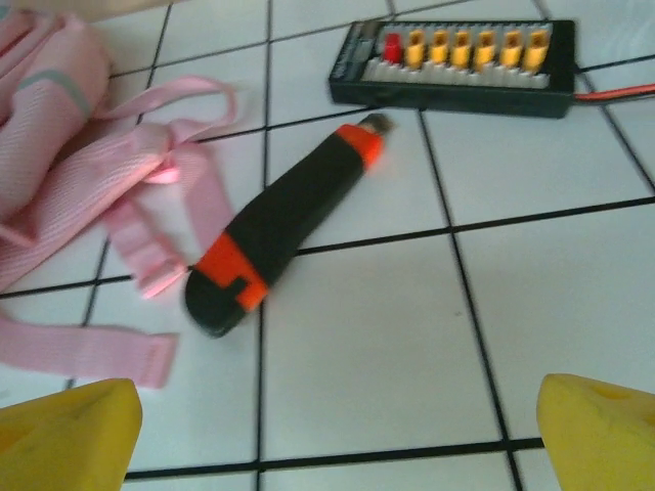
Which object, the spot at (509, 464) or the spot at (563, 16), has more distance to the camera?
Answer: the spot at (563, 16)
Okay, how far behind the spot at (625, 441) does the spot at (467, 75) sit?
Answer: 170 millimeters
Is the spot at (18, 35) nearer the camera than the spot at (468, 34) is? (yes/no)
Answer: no
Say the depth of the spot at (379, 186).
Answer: 229 millimeters
